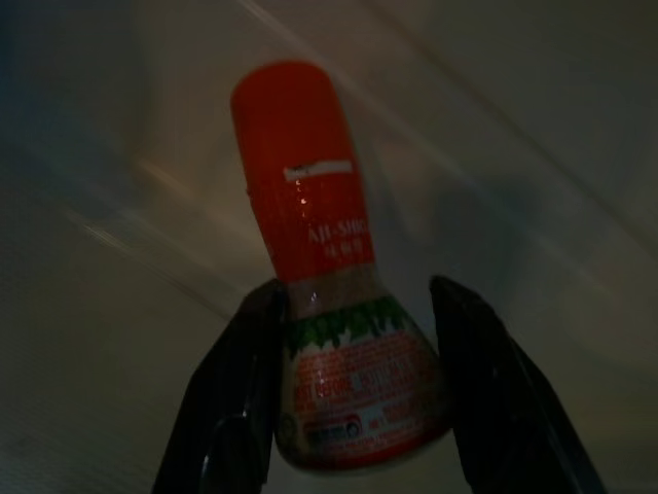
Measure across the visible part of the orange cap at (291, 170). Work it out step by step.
True size ≈ 2.8 cm
Endpoints: (247, 181), (355, 156)
Size in pixels = √((355 - 247)² + (181 - 156)²) = 111 px
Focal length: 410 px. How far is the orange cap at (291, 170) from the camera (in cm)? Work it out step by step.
Depth = focal length · true size / size in pixels = 410 · 2.8 / 111 = 10.3 cm
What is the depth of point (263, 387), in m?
0.072
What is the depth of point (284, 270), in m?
0.095
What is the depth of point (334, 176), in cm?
9.8
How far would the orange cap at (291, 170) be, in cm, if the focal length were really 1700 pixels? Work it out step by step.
Depth = focal length · true size / size in pixels = 1700 · 2.8 / 111 = 42.9 cm
